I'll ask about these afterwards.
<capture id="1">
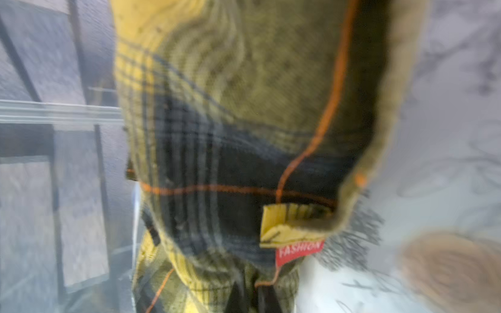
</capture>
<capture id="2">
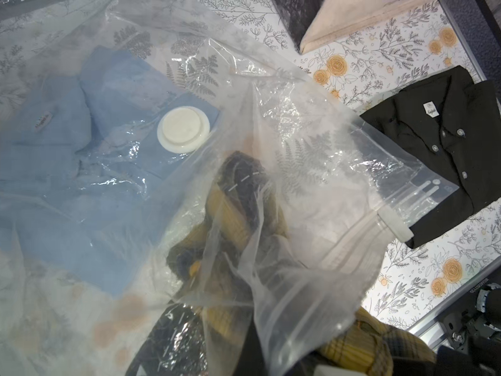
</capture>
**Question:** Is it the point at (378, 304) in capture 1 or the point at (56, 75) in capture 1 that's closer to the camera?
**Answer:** The point at (378, 304) in capture 1.

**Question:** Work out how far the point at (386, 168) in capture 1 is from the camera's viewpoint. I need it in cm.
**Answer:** Approximately 8.2 cm.

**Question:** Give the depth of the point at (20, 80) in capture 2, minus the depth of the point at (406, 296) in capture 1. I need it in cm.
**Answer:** 25.8 cm.

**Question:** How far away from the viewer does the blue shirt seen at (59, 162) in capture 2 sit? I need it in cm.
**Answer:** Approximately 31.7 cm.

